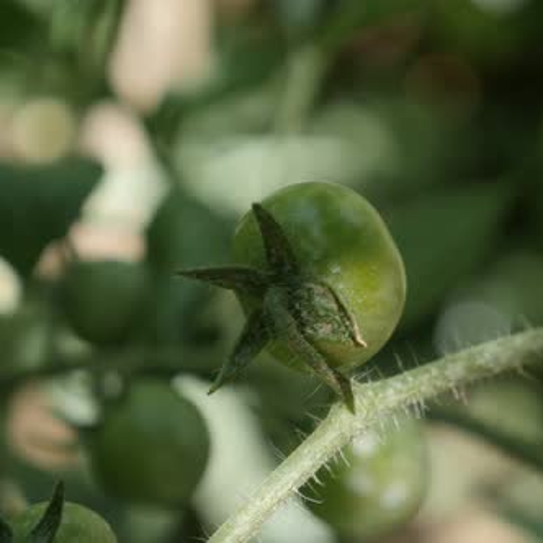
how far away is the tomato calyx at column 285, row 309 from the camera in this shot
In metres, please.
Around 0.247 metres

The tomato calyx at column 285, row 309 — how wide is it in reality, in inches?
Around 0.8 inches

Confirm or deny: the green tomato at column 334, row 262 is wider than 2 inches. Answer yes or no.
No

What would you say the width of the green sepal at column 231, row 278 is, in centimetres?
Around 0.3 centimetres

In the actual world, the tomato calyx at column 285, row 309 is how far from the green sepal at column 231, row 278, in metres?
Around 0.008 metres

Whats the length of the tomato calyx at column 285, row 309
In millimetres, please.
Around 29 millimetres

